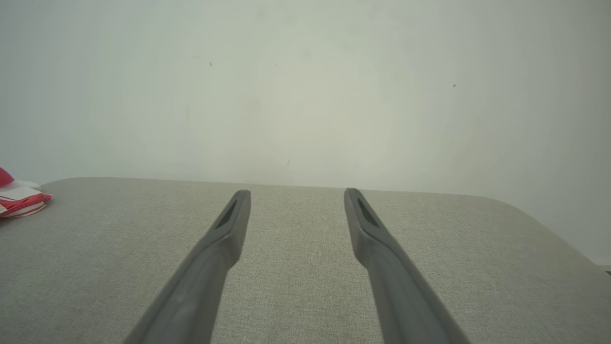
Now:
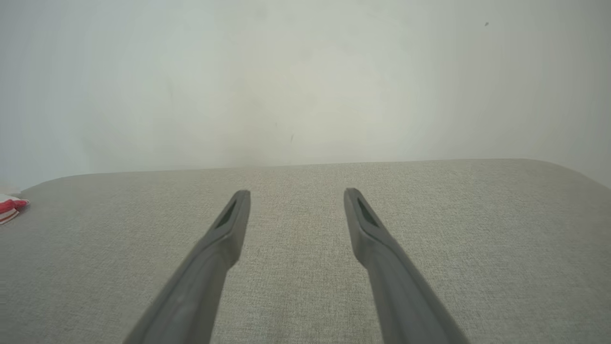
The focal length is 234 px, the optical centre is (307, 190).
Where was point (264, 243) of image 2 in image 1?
[265, 245]
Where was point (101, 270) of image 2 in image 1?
[134, 256]
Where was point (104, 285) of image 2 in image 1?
[138, 267]
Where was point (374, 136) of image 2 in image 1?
[360, 167]
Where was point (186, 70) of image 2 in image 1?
[204, 96]
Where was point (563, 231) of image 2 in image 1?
[489, 252]
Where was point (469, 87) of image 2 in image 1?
[439, 134]
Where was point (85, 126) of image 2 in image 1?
[102, 133]
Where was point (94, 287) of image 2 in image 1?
[130, 268]
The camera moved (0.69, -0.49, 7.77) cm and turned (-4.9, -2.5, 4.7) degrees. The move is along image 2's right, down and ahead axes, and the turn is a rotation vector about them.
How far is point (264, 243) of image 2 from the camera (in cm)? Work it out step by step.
Same point in image 1: (265, 245)
Lens distortion: small
Without the rotation = (265, 245) rotated by (4.9, 2.5, -4.7) degrees = (280, 227)
Parallax in x = 280 - 264 = 16 px
Pixels from centre = 280 - 307 = -27 px
Depth = (focal length · move right - pixels from centre · move ahead) / parallax = (234 · 0.69 - (-27) · 7.77) / 16 = (161.46 - (-209.79)) / 16 = 371.25 / 16 = 23.2 cm
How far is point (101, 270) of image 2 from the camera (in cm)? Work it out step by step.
Same point in image 1: (134, 256)
Lens distortion: too large to triangulate
Estimated depth ≈ 22.1 cm
